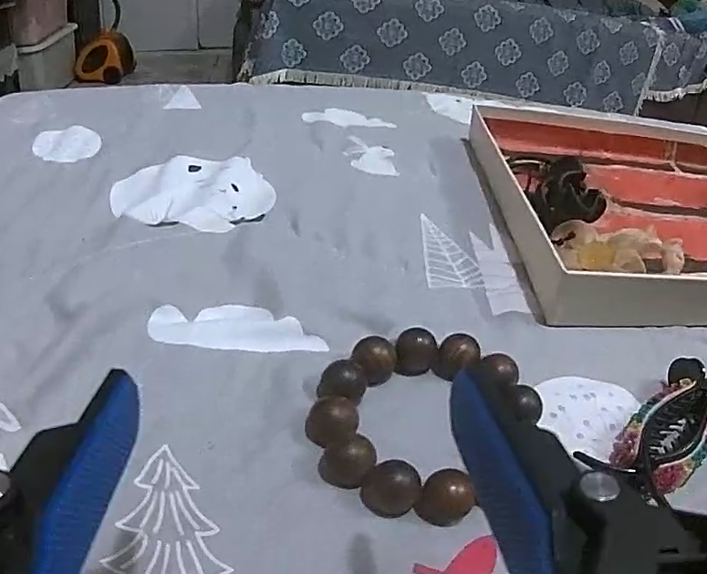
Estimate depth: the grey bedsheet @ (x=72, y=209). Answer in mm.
The camera is 320 millimeters from the grey bedsheet @ (x=72, y=209).
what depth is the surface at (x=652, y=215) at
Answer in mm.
Roughly 380 millimeters.
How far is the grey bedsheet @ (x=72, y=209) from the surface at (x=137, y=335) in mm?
Estimated: 130 millimeters.
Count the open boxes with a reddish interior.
one
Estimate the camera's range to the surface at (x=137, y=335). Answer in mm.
Around 244 millimeters.
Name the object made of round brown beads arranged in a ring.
a beaded bracelet
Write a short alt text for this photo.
Gripper over accessories on a patterned grey cloth
